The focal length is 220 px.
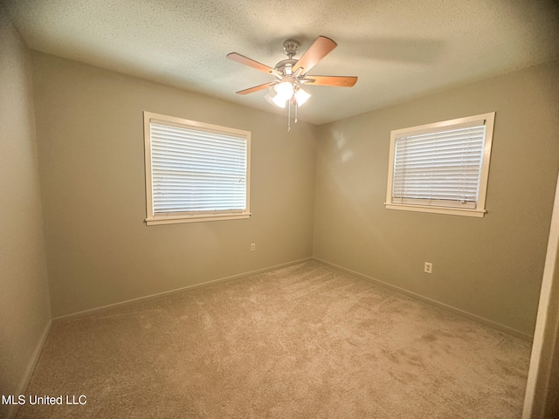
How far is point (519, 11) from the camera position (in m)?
1.36

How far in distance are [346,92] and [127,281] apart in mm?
3230

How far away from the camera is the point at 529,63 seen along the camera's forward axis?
75.1 inches

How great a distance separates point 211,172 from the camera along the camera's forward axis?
292cm

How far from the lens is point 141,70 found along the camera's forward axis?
2191 mm

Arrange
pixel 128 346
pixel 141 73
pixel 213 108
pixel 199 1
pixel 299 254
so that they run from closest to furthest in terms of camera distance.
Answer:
pixel 199 1
pixel 128 346
pixel 141 73
pixel 213 108
pixel 299 254

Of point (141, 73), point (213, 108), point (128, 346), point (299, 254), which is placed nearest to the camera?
point (128, 346)

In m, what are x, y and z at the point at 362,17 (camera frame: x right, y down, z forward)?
(0.54, -1.25, 1.46)

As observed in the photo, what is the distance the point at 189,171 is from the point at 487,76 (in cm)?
326

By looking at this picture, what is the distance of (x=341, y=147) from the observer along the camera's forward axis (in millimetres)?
3576

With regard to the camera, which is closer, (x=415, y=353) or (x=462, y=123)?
(x=415, y=353)

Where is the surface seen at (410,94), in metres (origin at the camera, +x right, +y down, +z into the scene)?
(1.53, -1.34, 2.60)

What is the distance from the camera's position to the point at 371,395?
145 centimetres

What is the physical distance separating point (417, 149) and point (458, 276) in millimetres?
1513

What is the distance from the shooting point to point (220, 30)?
5.29 ft

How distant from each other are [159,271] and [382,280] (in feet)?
9.50

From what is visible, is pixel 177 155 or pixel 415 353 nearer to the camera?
pixel 415 353

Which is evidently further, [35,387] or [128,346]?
[128,346]

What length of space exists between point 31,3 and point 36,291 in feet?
6.64

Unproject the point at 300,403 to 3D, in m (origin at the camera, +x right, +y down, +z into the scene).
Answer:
(0.13, 1.20, 1.39)

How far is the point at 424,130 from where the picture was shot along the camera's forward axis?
2.65m

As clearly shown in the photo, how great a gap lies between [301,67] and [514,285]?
2731 millimetres

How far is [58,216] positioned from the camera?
2070 millimetres
